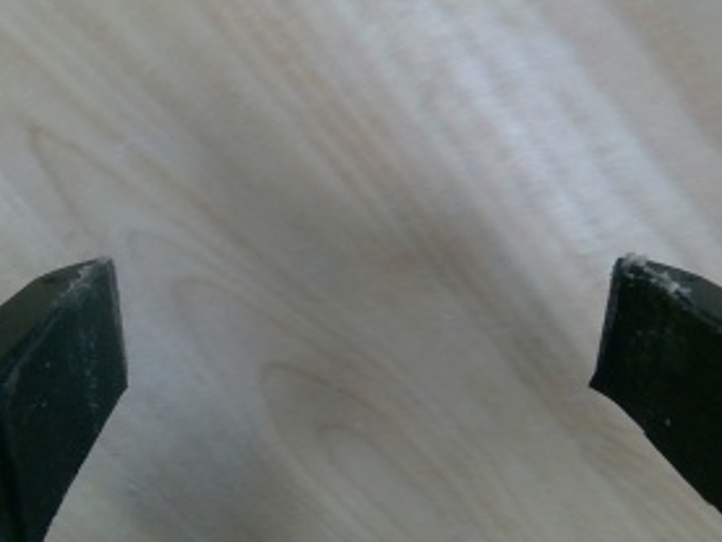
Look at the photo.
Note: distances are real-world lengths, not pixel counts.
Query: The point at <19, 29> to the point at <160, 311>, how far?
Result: 7 centimeters
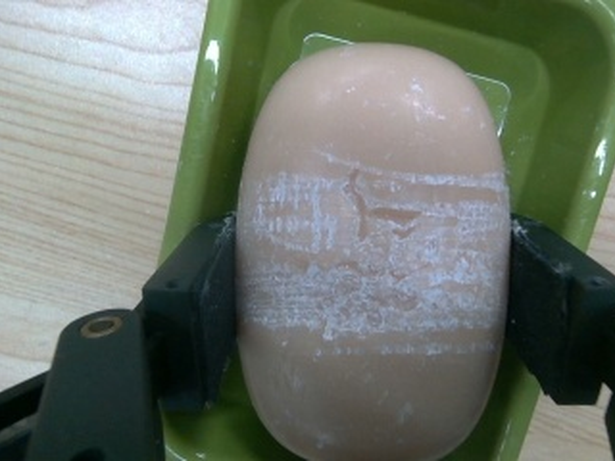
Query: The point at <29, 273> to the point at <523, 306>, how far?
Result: 14 centimeters
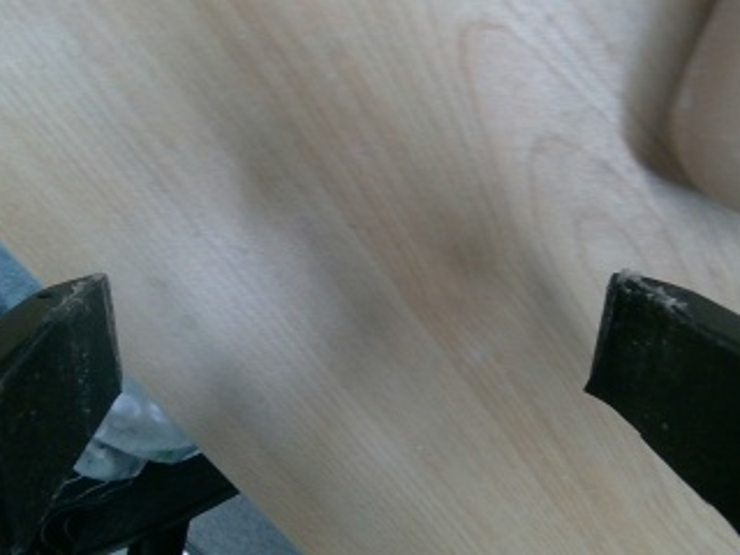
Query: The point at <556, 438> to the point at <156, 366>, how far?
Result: 12 centimeters
